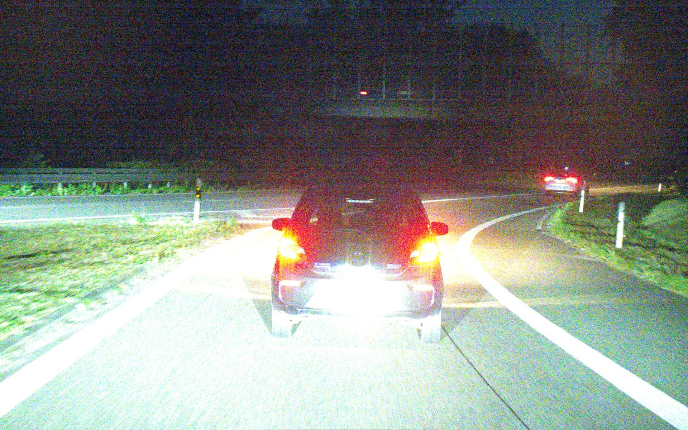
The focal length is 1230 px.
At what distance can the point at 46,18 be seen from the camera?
6621 centimetres

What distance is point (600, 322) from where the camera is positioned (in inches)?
560

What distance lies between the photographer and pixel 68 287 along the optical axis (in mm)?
14940

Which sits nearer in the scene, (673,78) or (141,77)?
(673,78)

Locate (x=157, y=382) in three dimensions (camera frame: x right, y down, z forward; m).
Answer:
(-1.37, 1.27, 9.11)

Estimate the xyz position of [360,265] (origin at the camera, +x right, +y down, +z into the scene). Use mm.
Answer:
(155, 456, 10328)

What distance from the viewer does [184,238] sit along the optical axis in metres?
23.6

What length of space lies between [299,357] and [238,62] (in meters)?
70.0

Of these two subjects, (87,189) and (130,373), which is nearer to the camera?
(130,373)

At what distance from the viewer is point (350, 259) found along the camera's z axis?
10.4m

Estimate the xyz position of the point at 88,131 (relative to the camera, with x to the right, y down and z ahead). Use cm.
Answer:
(-1547, -479, 7493)

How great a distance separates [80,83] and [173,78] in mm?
8550

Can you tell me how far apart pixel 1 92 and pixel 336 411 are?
56.7 m

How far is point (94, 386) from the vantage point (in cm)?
898

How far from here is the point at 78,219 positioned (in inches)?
1158

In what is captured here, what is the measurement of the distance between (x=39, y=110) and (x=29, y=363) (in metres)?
59.9

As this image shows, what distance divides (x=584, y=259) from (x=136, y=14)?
58.1 m

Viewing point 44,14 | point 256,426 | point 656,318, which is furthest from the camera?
point 44,14

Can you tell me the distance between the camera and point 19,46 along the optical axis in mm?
67370

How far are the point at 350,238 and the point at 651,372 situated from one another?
9.18 feet

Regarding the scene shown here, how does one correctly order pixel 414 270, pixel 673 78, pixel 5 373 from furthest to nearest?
pixel 673 78 → pixel 414 270 → pixel 5 373

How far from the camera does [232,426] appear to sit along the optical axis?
766 cm

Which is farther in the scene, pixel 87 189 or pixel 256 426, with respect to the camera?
pixel 87 189
